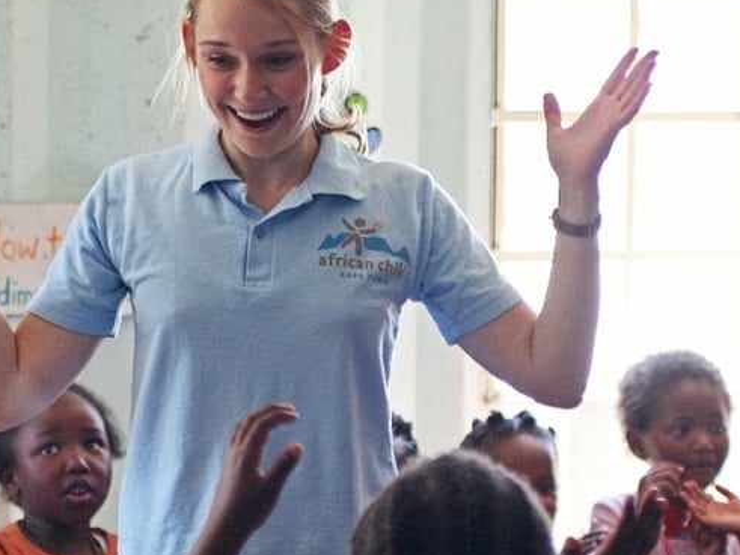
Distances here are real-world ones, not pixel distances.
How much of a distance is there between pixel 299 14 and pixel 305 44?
32 mm

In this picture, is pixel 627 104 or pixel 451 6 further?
pixel 451 6

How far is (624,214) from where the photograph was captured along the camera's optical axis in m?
3.98

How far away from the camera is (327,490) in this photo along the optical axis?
176 centimetres

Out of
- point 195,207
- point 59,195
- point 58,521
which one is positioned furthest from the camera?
point 59,195

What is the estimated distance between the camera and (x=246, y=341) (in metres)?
1.78

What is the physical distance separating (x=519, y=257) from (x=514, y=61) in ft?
1.39

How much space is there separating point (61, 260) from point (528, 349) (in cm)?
52

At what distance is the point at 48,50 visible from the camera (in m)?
3.50

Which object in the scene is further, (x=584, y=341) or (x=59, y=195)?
(x=59, y=195)

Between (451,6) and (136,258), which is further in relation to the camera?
(451,6)

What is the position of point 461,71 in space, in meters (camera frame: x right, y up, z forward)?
(0.19, 0.43, 3.71)

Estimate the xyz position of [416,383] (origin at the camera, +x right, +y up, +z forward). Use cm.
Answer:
(10, -22, 370)

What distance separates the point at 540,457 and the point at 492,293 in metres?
1.08

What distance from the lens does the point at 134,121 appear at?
11.7 feet

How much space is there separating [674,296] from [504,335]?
2.16 m

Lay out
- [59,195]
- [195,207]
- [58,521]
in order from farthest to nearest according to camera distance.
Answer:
1. [59,195]
2. [58,521]
3. [195,207]

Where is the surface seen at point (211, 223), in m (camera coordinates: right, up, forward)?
(-0.17, 0.06, 1.83)

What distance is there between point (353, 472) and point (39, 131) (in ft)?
6.26

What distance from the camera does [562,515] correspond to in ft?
12.7

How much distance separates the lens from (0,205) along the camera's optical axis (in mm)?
3467

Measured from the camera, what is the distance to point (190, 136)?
11.8 ft

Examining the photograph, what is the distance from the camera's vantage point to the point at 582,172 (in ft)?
6.25
